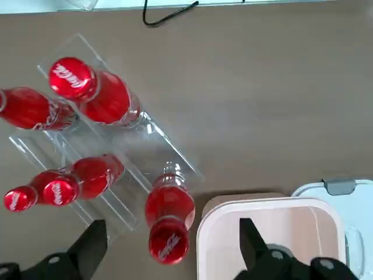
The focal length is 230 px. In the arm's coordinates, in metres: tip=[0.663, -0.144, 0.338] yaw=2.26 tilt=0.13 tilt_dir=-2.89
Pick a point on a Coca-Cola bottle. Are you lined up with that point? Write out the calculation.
Coca-Cola bottle: at (168, 217)
Going straight down, the gripper lands at: (175, 205)
Offset right in the picture ≈ -0.004 m
Offset up in the picture ≈ -0.003 m
Picture right, in the arm's axes = (cos(yaw), sin(yaw)) = (cos(2.26), sin(2.26)) = (-0.636, 0.772)
Picture up, in the arm's axes = (-sin(yaw), cos(yaw)) = (-0.772, -0.636)
Move = offset right × picture right + offset up × picture up = -0.004 × (-0.636, 0.772) + (-0.003) × (-0.772, -0.636) = (0.005, -0.001) m
Goal = tip + move = (0.663, -0.144) + (0.005, -0.001) = (0.668, -0.145) m
Distance to move = √(0.005² + (-0.001)²) = 0.005 m
Lined up (within 0.02 m)? 0.005 < 0.02, so yes
